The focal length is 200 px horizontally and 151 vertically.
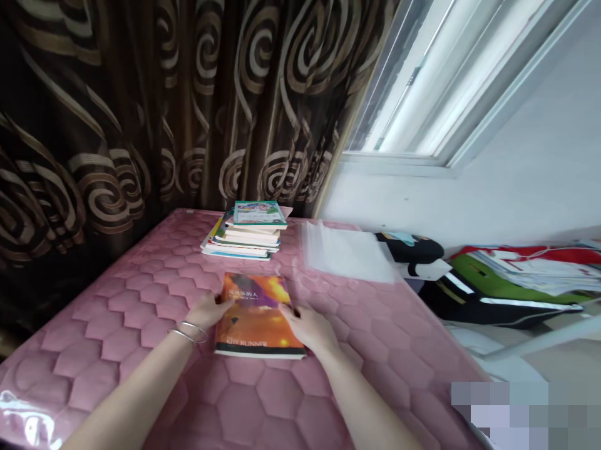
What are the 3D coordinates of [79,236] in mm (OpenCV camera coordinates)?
(-513, 38, 329)

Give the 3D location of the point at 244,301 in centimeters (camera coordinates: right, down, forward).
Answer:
(-11.6, 22.0, 41.0)

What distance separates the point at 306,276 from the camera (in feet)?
1.908

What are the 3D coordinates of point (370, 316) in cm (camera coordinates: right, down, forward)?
(14.0, 26.4, 50.2)

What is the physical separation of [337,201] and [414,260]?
1.686ft

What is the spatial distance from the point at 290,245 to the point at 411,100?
1112mm

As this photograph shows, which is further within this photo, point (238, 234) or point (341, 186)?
point (341, 186)

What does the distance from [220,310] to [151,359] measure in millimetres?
131

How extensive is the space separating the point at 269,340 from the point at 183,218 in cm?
64.5

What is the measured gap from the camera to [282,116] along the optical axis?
65.3 cm

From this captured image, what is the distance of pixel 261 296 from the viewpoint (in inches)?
17.38

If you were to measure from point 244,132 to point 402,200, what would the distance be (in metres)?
0.890

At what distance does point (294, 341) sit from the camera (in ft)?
1.194

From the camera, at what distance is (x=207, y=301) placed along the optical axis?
33.4 cm

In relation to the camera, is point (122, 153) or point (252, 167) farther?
point (252, 167)

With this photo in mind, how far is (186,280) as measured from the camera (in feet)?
1.464

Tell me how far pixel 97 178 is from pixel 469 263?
1797 mm

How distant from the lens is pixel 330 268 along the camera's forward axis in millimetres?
611

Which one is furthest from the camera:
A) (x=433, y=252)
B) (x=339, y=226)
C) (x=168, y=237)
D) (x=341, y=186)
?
(x=433, y=252)

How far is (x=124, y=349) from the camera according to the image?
0.264 meters

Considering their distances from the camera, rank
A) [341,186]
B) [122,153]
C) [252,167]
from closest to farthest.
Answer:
[122,153]
[252,167]
[341,186]

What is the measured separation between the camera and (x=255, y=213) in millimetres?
594
